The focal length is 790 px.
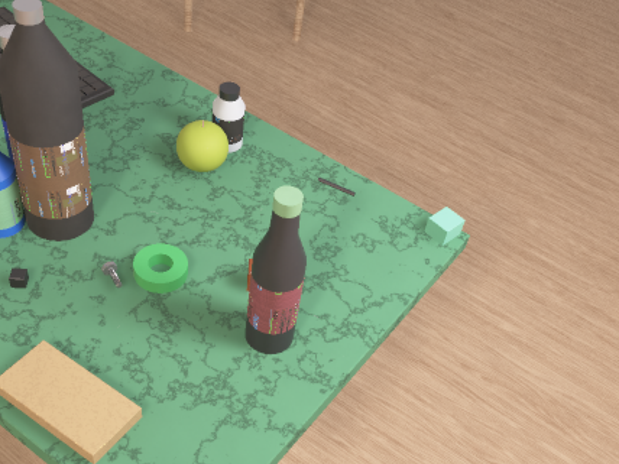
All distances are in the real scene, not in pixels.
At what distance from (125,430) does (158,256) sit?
254 millimetres

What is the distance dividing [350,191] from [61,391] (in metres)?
0.51

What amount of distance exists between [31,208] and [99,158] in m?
0.18

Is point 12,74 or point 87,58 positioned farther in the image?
point 87,58

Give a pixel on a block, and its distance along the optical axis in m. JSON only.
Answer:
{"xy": [444, 226], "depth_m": 1.098}

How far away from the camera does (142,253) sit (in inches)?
39.56

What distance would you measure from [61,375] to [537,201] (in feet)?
5.94

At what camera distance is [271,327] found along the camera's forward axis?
2.963ft

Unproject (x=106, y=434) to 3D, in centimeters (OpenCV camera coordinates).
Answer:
(-21.5, 21.4, 81.5)

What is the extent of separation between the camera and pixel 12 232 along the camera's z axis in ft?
3.35

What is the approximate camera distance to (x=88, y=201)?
102.5cm

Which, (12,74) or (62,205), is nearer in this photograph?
(12,74)

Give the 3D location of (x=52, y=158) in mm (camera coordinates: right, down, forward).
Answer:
(-303, -87, 933)

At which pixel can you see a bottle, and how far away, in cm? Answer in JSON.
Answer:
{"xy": [45, 126], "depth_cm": 90.0}

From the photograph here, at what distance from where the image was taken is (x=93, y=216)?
105.6 cm

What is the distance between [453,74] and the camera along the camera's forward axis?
9.228 ft

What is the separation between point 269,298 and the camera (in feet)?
2.85

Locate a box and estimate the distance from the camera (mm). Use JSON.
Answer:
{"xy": [68, 401], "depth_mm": 838}

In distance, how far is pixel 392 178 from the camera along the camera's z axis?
2371 mm
